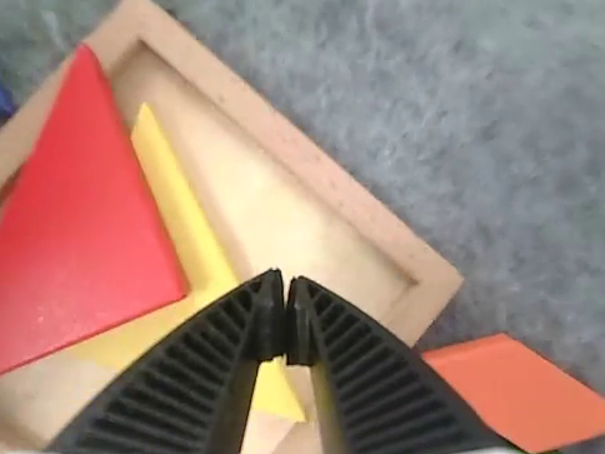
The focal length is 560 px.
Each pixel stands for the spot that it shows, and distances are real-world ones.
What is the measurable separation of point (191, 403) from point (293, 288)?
0.037 metres

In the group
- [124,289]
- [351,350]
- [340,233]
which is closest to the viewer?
[351,350]

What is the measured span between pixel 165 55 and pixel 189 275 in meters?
0.059

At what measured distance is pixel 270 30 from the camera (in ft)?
0.533

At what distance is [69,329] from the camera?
142 millimetres

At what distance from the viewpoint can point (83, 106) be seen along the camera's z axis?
0.143m

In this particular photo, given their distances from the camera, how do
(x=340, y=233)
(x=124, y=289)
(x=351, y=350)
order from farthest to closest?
1. (x=340, y=233)
2. (x=124, y=289)
3. (x=351, y=350)

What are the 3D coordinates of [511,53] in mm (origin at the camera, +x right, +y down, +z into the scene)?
(64, -53, 168)

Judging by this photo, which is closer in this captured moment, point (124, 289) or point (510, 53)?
point (124, 289)

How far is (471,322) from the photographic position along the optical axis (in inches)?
6.71

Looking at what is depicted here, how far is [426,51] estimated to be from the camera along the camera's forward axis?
0.166 metres

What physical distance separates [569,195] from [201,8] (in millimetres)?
124

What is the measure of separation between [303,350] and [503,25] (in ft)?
0.390

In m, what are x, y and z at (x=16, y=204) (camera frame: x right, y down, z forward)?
(-0.070, -0.006, 0.143)

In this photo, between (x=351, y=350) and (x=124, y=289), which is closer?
(x=351, y=350)

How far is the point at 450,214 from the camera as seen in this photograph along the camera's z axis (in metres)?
0.169

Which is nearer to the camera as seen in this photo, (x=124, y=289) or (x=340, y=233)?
(x=124, y=289)

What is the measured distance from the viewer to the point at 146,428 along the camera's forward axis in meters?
0.082

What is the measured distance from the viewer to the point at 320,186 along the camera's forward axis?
15.5 cm

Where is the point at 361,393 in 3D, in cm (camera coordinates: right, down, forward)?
(0.9, 2.6, 9.0)

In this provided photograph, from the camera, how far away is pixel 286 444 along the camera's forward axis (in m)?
0.162

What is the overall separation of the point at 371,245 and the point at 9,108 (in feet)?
0.342
